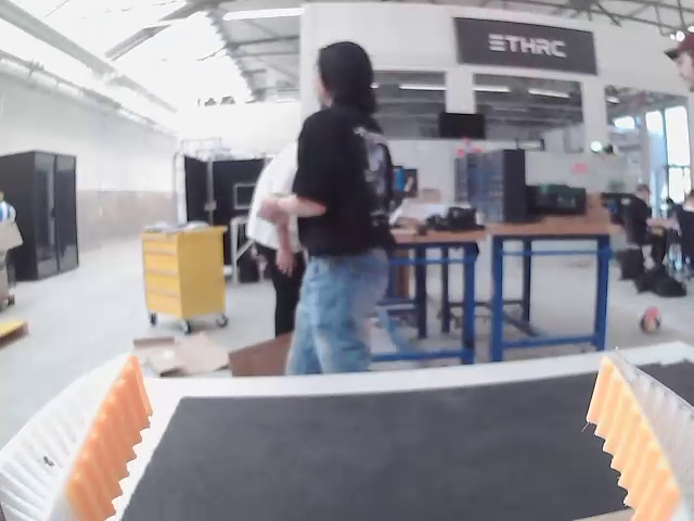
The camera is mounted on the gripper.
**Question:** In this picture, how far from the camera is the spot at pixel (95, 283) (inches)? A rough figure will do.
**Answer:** 270 inches.

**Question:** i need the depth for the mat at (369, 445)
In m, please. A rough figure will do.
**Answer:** 0.78 metres.

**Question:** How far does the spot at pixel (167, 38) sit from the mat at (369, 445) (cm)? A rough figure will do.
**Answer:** 831 centimetres.

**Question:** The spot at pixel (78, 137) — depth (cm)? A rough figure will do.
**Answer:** 772 centimetres.

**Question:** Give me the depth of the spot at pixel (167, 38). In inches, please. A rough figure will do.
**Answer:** 300 inches.

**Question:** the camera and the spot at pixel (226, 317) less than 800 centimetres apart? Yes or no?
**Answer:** Yes.

